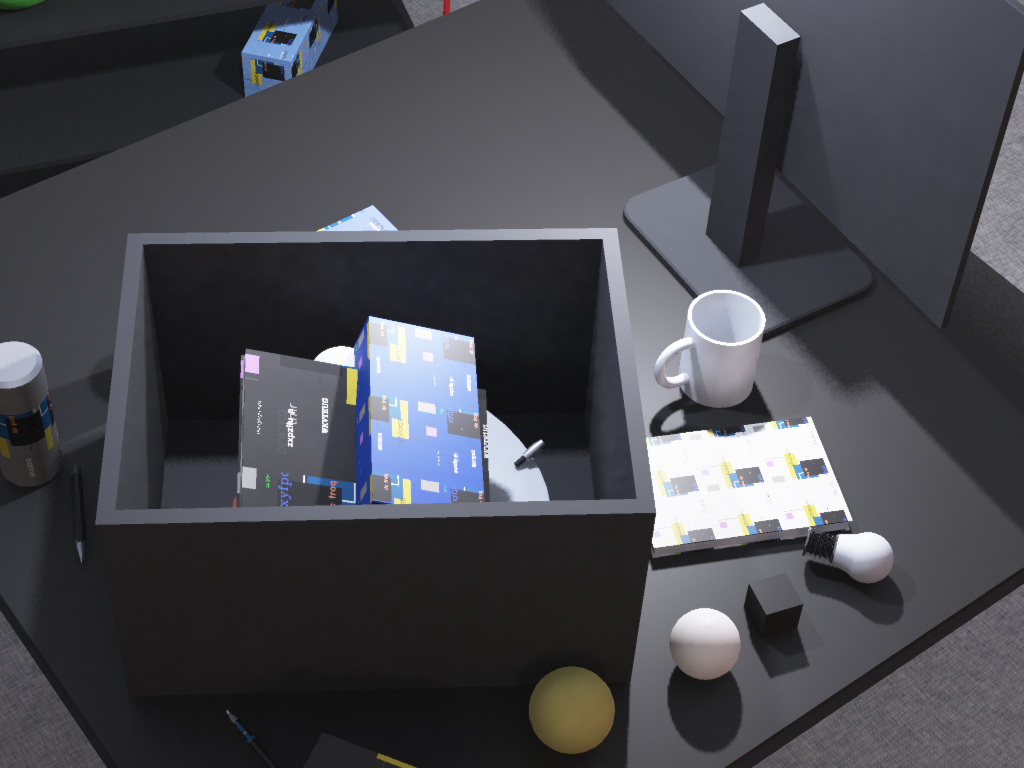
<question>Tell me if the spot at column 1010, row 40 is beyond 3.3 meters from the camera. True or false?</question>
<answer>false</answer>
<question>Could you estimate how far the ball seen at column 571, row 710 is from the camera? Report lengths in metres. Reply in plain English.</question>
<answer>I'd estimate 1.44 meters.</answer>
<question>Hey, which is nearer the camera, the book seen at column 742, row 487 or the spot at column 1021, row 694? Reply in plain English.</question>
<answer>The book seen at column 742, row 487 is in front.</answer>
<question>How much distance separates the camera from the box seen at column 416, row 416? Report lengths in metres. Reply in plain English.</question>
<answer>Roughly 1.45 meters.</answer>
<question>Compute the depth of the bulb seen at column 853, row 554 in camera coordinates. Report lengths in metres. Reply in plain English.</question>
<answer>Around 1.59 meters.</answer>
